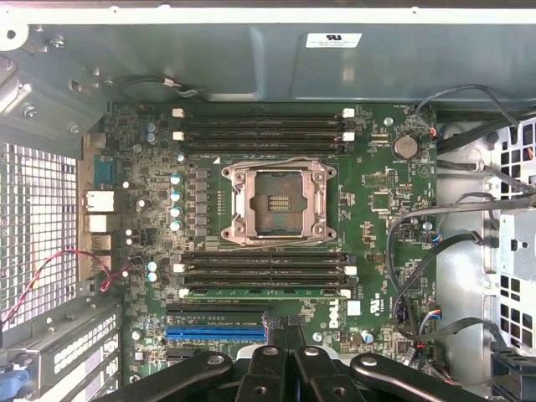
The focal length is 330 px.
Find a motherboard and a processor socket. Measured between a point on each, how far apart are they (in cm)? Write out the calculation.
Motherboard: pixel (252, 213), depth ≈ 29.3 cm
Processor socket: pixel (278, 194), depth ≈ 29.9 cm
Difference in the image plane ≈ 2.8 cm
Depth difference = 29.9 - 29.3 = 0.6 cm
Straight-line distance = √(difference in the image plane² + depth difference²) = √(2.8² + 0.6²) = 2.9 cm
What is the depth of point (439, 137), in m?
0.307
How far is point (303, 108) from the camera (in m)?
0.300
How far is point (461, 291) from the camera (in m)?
0.311
